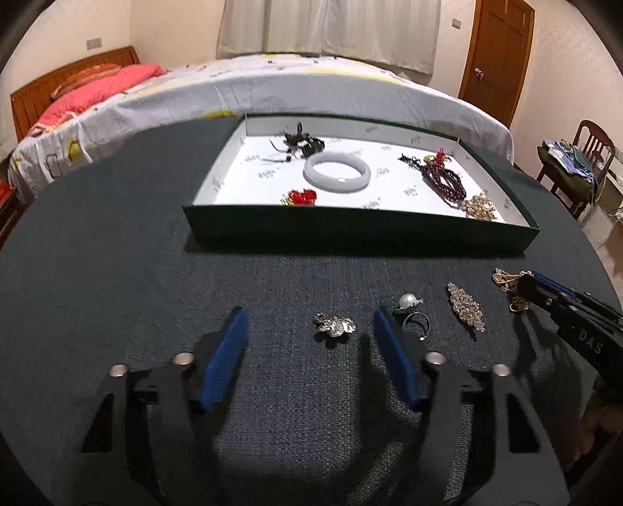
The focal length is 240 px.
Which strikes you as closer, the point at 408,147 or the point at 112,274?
the point at 112,274

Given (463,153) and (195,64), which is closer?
(463,153)

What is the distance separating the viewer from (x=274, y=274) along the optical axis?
0.506 ft

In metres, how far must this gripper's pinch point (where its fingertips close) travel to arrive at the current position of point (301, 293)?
0.02

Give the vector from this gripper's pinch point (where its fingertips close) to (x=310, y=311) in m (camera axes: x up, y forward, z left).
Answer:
(0.000, 0.008, 0.000)

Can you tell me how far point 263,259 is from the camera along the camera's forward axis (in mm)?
162

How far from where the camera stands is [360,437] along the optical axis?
91 millimetres

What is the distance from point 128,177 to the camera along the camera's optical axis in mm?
234

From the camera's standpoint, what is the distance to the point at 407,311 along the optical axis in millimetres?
133

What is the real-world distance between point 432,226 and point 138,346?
0.21 metres

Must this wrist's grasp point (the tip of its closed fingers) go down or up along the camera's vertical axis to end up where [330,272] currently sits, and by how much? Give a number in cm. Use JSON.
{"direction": "up", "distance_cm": 2.1}

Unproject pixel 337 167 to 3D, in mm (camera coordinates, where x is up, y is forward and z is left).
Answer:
(91, 248, -28)

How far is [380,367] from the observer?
4.62 inches

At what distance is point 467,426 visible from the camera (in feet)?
0.29

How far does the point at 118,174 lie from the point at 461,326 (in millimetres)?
417

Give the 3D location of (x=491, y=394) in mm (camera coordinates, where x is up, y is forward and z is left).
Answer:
(-46, 50, -58)

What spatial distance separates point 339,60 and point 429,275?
170.9cm

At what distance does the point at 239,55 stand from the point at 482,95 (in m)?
2.16

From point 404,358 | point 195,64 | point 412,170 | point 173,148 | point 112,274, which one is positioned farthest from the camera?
point 195,64

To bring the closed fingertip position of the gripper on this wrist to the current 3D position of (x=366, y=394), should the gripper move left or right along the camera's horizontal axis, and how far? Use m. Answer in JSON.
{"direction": "right", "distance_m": 0.029}

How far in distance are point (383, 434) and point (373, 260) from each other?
115mm

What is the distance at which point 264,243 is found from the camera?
0.17m

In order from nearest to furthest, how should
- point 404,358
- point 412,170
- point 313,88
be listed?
point 404,358 → point 412,170 → point 313,88

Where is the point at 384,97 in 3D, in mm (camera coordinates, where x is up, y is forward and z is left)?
(353, 448, -167)

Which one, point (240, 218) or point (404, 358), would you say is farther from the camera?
point (240, 218)

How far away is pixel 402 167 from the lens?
0.27 metres

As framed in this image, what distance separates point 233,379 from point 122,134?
691 millimetres
